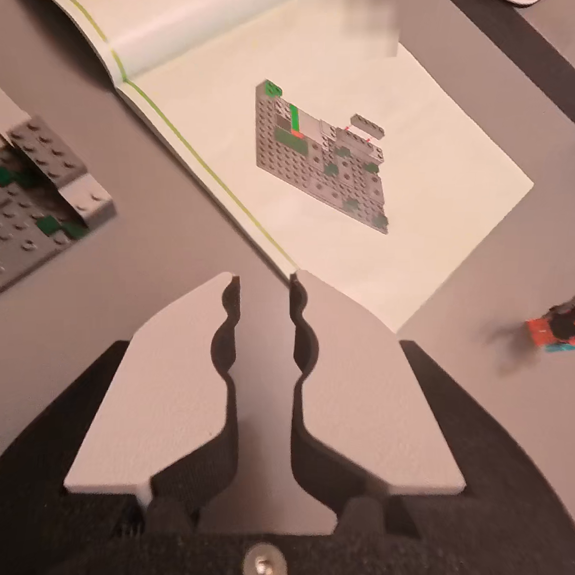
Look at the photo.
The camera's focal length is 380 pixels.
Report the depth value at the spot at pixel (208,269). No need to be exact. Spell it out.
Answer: Nineteen centimetres.
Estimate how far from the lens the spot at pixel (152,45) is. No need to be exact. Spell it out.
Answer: Twenty-one centimetres.
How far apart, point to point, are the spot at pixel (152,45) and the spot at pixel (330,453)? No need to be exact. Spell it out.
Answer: Twenty-three centimetres.
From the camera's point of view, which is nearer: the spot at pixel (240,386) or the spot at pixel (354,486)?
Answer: The spot at pixel (354,486).
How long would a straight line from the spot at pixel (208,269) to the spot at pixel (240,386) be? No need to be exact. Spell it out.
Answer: Six centimetres.
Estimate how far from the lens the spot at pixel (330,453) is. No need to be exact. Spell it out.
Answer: Seven centimetres.
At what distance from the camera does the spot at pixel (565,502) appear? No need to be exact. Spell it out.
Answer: Twenty centimetres.
